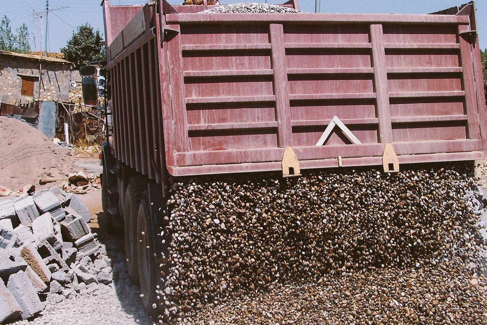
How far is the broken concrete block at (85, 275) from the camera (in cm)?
644.9
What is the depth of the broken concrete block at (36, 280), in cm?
593.8
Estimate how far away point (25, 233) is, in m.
6.75
